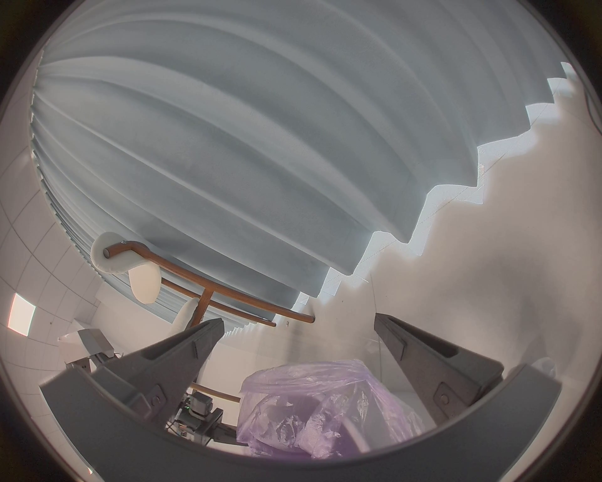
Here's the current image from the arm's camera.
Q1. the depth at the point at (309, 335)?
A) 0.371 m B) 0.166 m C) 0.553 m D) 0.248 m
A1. C)

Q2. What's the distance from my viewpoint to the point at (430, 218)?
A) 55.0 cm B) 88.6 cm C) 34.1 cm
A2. C)

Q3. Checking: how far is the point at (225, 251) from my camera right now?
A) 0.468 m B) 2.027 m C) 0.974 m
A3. A)

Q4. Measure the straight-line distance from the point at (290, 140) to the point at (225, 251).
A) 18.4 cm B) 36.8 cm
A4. B)

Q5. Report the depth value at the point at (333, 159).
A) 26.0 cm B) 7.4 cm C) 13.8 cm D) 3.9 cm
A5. A)

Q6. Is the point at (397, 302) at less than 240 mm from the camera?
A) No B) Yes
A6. A)

